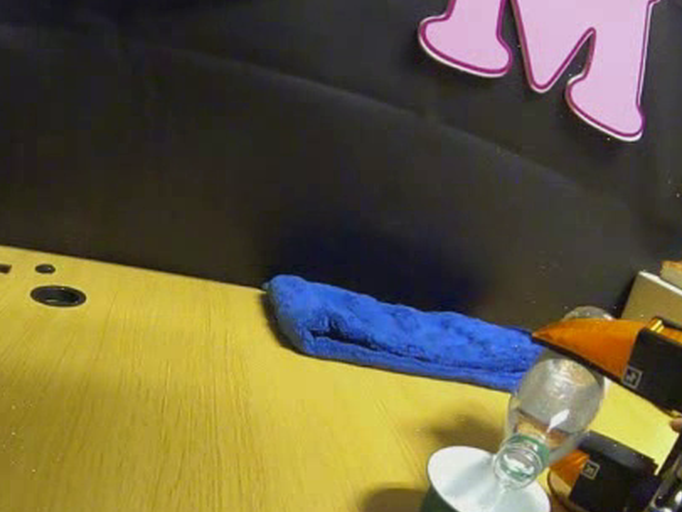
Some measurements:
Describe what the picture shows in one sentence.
A gripper with orange fingers holds a clear bottle tilted over a white cup, with a folded blue cloth lying behind them and a pink letter M on the black backdrop.
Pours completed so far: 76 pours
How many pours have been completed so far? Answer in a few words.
76 pours
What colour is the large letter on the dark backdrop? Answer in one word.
Pink
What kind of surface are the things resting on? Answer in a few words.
A light wooden tabletop
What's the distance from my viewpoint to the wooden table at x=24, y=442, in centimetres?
About 24.0 cm
